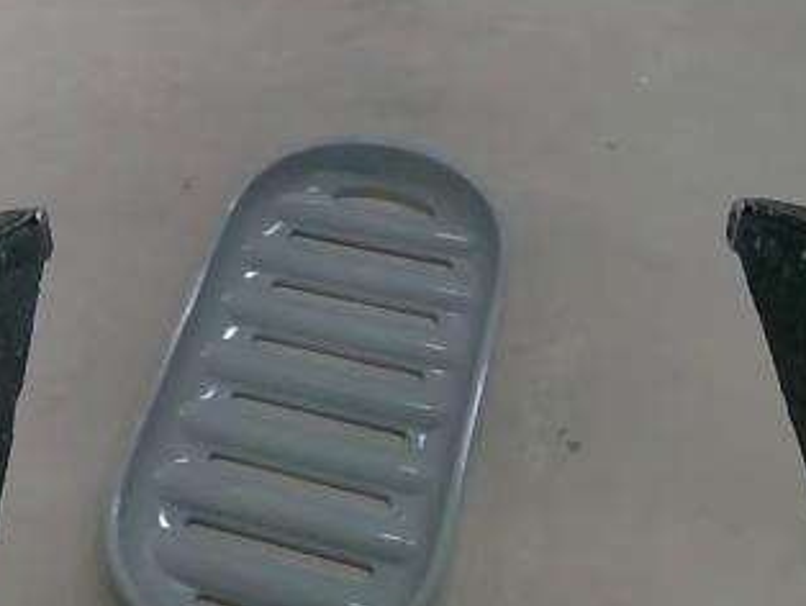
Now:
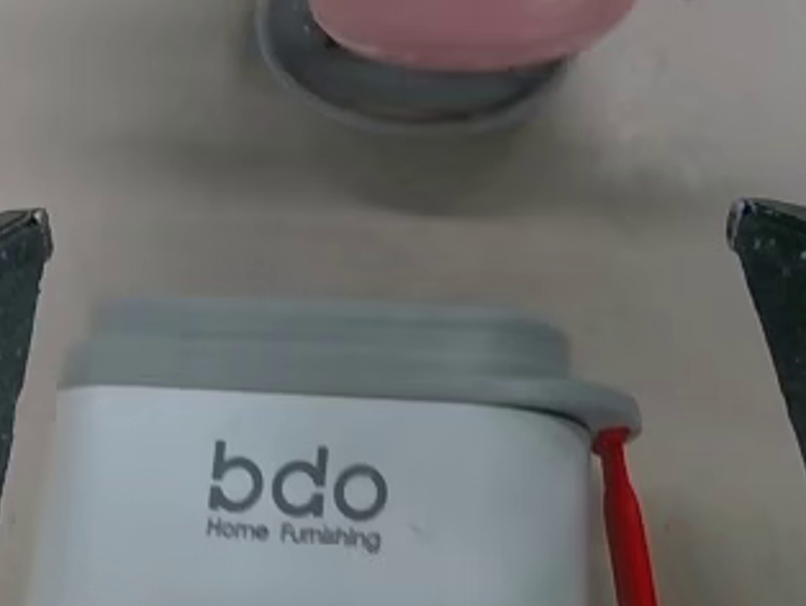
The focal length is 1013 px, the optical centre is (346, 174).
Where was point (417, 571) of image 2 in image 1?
out of view
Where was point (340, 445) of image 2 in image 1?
out of view
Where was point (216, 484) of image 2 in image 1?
out of view
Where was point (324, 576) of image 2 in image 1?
out of view
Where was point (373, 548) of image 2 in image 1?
out of view
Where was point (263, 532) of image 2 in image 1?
out of view
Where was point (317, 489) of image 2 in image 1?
out of view
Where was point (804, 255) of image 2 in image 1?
on the gripper
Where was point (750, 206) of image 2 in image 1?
on the gripper
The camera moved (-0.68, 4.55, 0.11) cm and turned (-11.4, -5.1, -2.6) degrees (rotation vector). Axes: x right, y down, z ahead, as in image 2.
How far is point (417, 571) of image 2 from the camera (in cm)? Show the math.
In image 1: out of view, so can't triangulate
Depth by eye ≈ 10.5 cm
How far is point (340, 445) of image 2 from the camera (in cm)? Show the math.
In image 1: out of view, so can't triangulate
Depth by eye ≈ 11.1 cm
